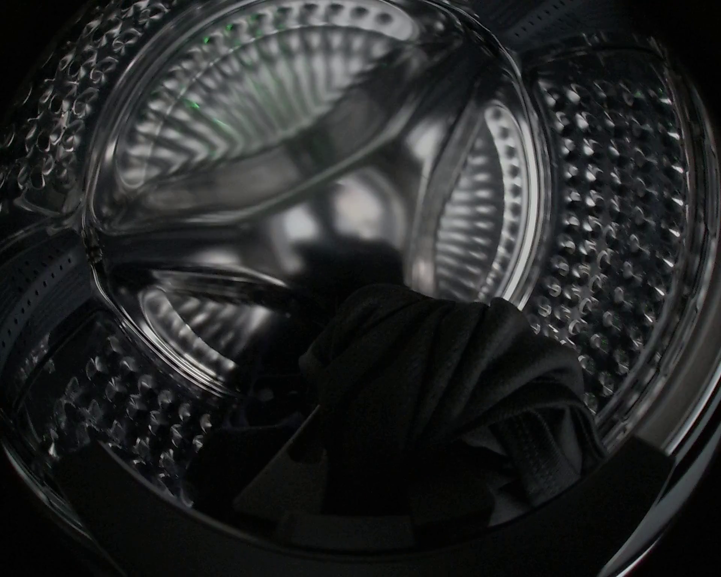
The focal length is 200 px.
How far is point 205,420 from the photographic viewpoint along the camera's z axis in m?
0.157

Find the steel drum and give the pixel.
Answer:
[602,188]

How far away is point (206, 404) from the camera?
171 mm
